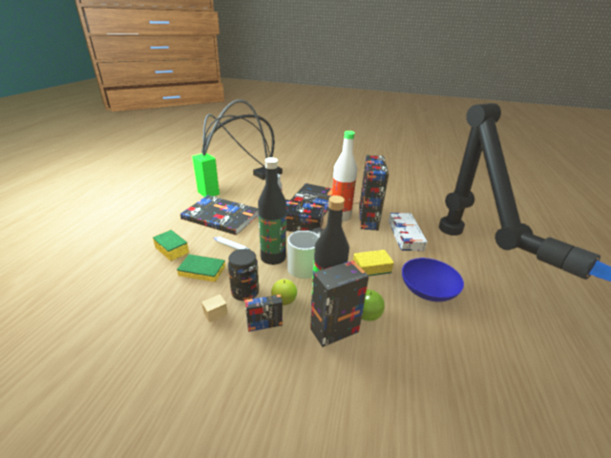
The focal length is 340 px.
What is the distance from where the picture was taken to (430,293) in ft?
2.900

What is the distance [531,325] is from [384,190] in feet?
1.707

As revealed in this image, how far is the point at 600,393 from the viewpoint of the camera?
26.27 inches

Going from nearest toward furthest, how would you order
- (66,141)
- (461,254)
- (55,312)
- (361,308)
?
(361,308) < (55,312) < (461,254) < (66,141)

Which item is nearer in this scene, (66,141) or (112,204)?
(112,204)

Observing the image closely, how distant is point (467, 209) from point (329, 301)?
86.7 cm

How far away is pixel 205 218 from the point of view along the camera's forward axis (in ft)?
3.683

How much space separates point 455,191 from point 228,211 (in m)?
0.750

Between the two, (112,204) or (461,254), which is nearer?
(461,254)

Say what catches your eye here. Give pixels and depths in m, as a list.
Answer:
- mug (299,256): 0.881 m
- jar (243,274): 0.789 m
- block (215,308): 0.771 m
- box (407,232): 1.068 m

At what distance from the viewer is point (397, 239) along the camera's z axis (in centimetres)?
108.0

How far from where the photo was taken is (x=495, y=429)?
602 mm

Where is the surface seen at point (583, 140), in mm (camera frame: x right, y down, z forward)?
(1703, -540, 2068)

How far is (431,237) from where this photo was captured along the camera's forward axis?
1.115 metres

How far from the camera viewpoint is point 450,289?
888mm

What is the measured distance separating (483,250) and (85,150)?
1.796 meters

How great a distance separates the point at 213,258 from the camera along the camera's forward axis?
94.3 centimetres

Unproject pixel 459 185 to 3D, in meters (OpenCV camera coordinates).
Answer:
(0.481, -0.135, 1.054)
